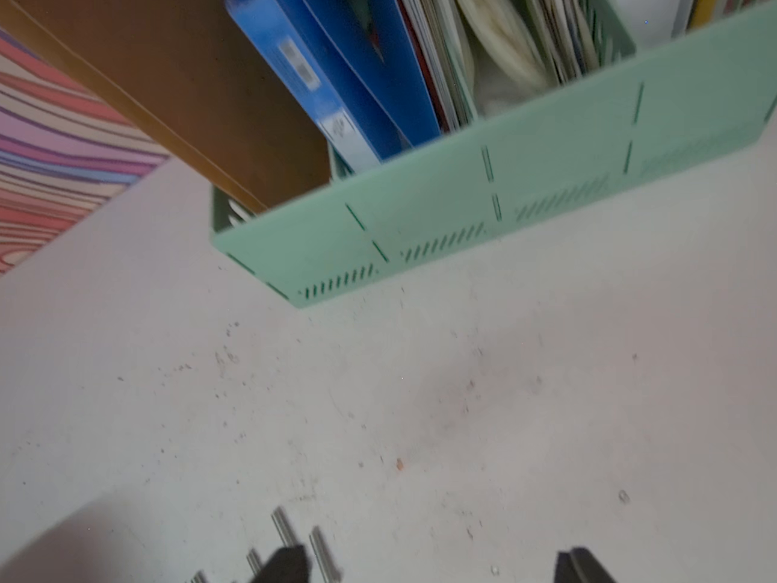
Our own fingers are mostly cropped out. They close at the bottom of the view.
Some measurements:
| the screws seen at (323, 560) lateral displacement relative to the gripper | 73 mm left |
| remaining TCP advance to the screws seen at (323, 560) | 99 mm |
